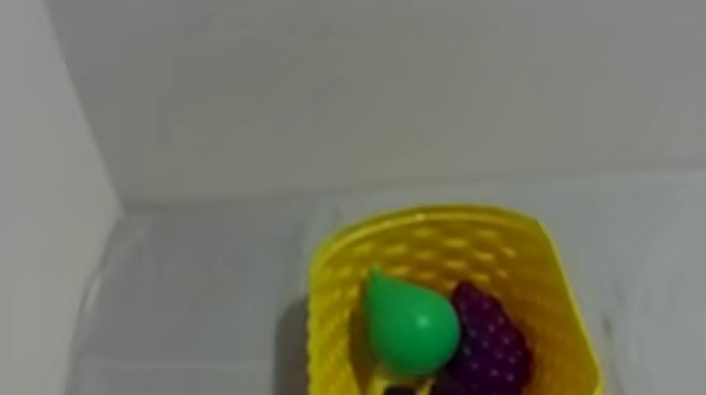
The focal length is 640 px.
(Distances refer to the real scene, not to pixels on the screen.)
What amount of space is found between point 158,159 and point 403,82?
292 millimetres

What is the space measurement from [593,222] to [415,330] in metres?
0.271

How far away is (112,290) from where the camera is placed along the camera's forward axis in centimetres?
64.6

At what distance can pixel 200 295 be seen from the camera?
625mm

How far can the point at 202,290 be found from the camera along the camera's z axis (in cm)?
63.0

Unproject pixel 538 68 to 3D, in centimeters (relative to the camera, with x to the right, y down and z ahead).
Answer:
(18.4, -13.3, 61.2)

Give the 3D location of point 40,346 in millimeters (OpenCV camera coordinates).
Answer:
(-298, 134, 534)

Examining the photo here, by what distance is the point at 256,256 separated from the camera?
25.78 inches

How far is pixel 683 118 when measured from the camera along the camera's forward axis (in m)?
0.632

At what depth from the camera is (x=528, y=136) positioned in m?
0.663

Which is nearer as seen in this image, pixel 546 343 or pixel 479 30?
pixel 546 343

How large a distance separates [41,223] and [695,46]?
681 millimetres

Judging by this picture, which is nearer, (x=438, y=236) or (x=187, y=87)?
(x=438, y=236)

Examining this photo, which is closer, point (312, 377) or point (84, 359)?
point (312, 377)

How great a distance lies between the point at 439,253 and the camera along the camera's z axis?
0.527 metres

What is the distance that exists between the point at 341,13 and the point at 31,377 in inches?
17.60

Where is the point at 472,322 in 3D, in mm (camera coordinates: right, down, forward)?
(93, 97, 481)

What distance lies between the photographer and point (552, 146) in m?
0.668

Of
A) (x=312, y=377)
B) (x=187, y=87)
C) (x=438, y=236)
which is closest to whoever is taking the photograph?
(x=312, y=377)

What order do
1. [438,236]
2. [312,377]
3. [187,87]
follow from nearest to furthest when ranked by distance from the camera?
[312,377], [438,236], [187,87]

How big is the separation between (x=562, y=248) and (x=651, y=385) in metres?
0.174

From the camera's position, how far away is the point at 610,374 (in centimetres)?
48.6

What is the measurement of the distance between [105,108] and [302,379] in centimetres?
36.9
